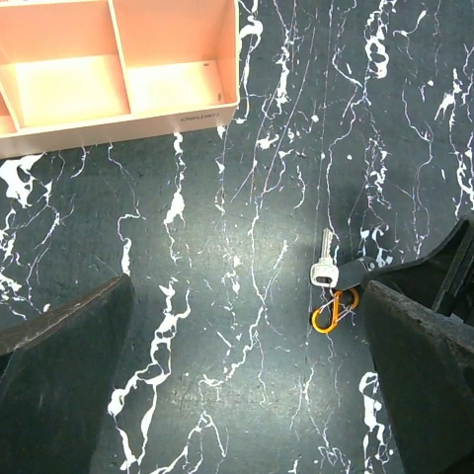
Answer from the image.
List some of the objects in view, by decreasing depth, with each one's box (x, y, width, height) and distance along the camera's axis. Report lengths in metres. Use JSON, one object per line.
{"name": "orange-handled scissors", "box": [310, 288, 49, 46], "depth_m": 0.347}
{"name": "silver key", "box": [310, 228, 29, 60], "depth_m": 0.346}

